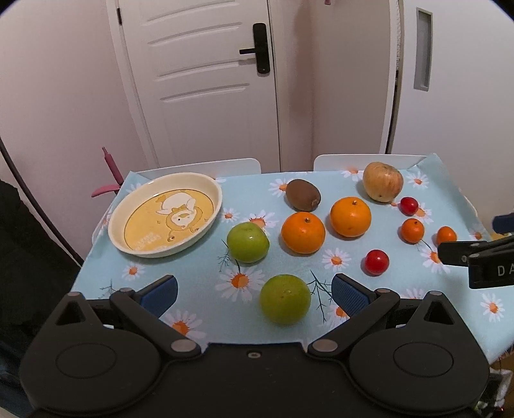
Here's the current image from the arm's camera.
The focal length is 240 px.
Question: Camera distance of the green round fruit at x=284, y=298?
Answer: 0.217 m

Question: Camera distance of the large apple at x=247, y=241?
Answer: 0.284 m

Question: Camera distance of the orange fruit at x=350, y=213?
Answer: 0.301 m

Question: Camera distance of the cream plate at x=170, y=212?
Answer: 0.396 m

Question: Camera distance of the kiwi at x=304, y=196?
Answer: 0.359 m

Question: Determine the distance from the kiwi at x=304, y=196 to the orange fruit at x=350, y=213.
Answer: 0.083 m

